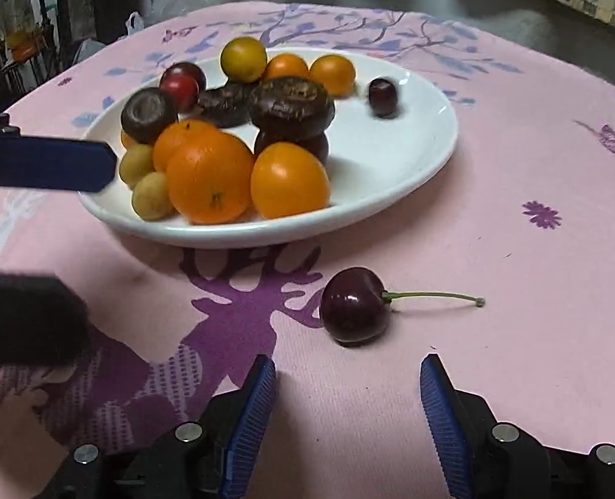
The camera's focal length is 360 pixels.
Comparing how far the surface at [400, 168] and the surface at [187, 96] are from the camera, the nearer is the surface at [400, 168].
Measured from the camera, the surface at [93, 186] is 11.1 centimeters away.
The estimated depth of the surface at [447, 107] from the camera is 21.3 centimeters.
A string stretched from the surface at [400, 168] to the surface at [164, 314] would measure 15.2 centimeters.
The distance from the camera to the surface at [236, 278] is 16.8 centimeters.
